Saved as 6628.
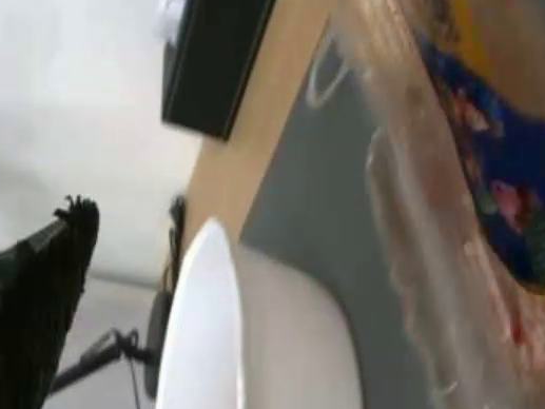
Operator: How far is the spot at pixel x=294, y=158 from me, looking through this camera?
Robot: Around 0.495 m.
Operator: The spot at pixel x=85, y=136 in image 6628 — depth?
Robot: I'd estimate 0.904 m.
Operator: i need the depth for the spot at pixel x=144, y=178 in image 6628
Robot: Depth: 0.975 m.
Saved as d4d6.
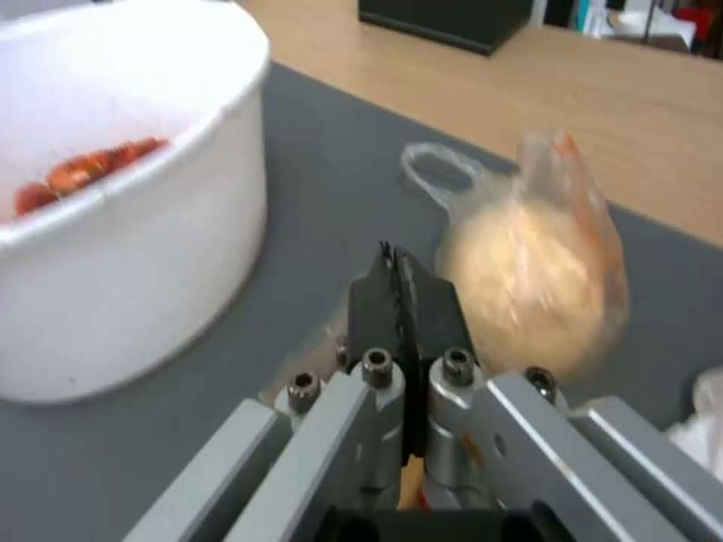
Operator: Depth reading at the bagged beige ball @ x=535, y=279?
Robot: The depth is 0.160 m.
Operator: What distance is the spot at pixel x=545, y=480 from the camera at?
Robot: Around 0.065 m.
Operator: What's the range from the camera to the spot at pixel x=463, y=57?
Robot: That's 0.445 m.
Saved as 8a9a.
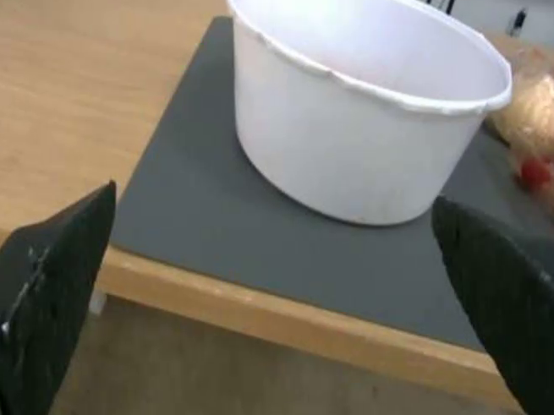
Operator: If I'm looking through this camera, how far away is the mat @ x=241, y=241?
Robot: The mat @ x=241, y=241 sits about 0.293 m away.
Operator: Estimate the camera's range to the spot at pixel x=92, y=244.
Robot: 0.107 m.
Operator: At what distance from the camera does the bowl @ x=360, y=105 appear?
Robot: Somewhere near 0.267 m.
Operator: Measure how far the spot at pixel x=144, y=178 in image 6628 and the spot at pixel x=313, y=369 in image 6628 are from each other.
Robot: Best guess: 0.721 m.
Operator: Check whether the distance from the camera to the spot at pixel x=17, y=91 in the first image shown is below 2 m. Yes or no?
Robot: Yes
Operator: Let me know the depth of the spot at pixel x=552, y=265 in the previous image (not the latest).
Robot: Depth: 0.158 m.
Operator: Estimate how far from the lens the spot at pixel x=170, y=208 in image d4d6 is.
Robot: The camera is 0.166 m from the spot at pixel x=170, y=208 in image d4d6.
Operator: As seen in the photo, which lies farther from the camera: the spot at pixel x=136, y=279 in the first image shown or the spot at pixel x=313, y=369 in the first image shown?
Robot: I think the spot at pixel x=136, y=279 in the first image shown.
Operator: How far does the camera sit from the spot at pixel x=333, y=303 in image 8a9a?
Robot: It's roughly 0.275 m from the lens.
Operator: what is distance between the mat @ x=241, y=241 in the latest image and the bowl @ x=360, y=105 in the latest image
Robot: About 0.106 m apart.
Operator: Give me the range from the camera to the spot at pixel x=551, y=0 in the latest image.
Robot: 2.874 m.
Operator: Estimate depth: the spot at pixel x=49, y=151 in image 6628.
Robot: Depth: 0.909 m.
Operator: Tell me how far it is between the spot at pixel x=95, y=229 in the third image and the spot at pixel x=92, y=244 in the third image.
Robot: About 0.003 m, straight-line.
